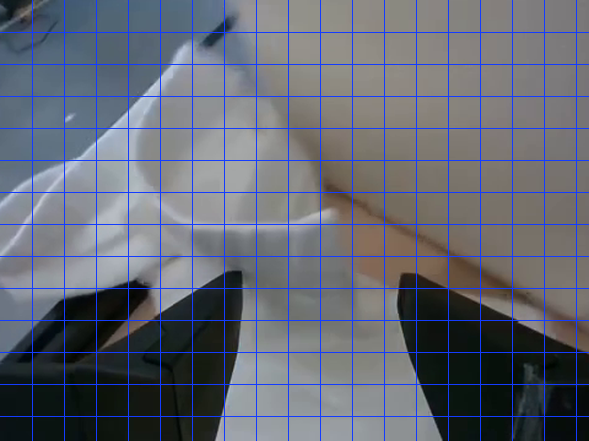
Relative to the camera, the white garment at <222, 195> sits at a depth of 12.9 cm.
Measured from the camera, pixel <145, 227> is 14.2 cm away.
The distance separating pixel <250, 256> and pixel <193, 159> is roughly 4.4 cm.
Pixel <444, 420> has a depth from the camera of 8.3 cm.
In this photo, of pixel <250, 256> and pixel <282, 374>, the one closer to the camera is pixel <250, 256>.
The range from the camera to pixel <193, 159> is 13.1 cm.
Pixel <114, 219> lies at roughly 14.3 cm from the camera.
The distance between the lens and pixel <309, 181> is 14.8 cm.
